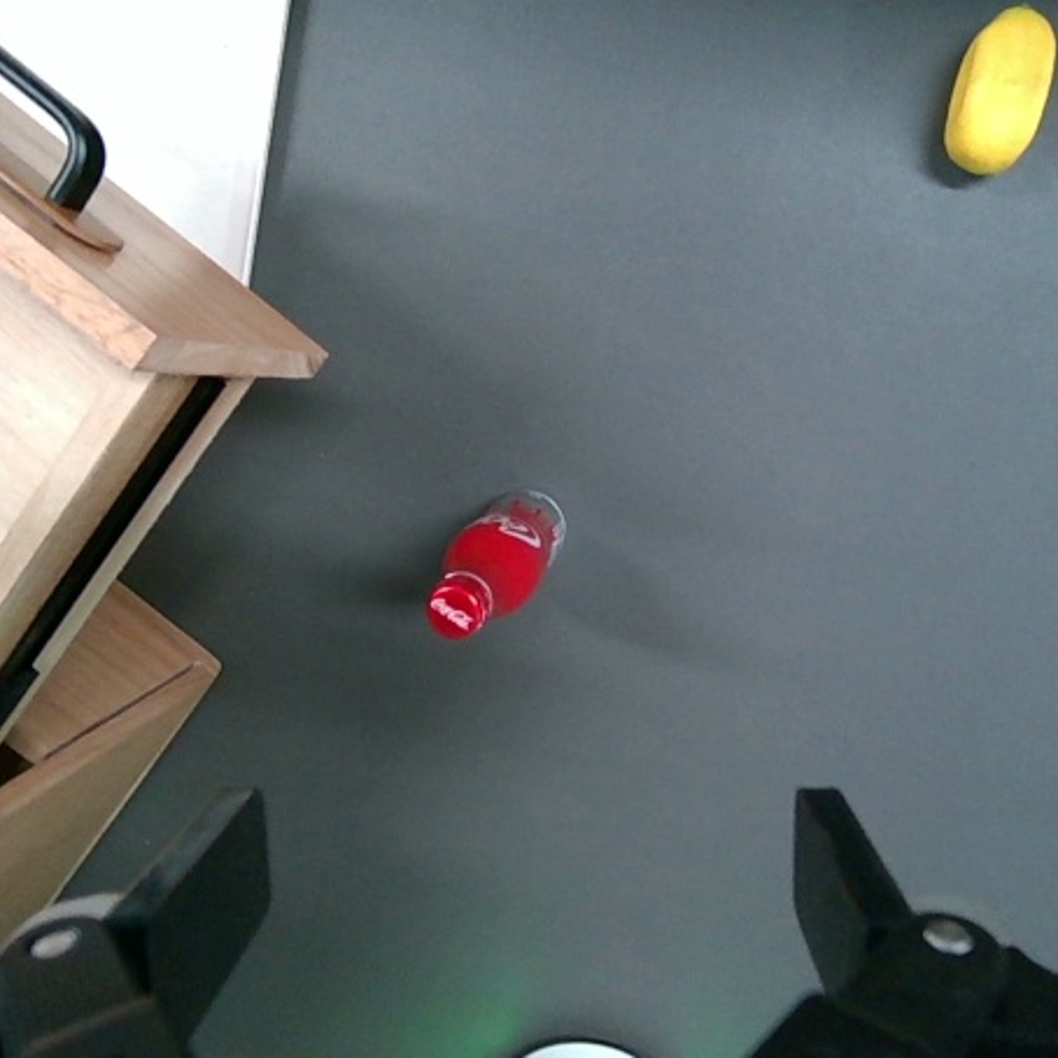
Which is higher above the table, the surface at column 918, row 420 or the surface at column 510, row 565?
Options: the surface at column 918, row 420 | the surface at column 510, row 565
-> the surface at column 510, row 565
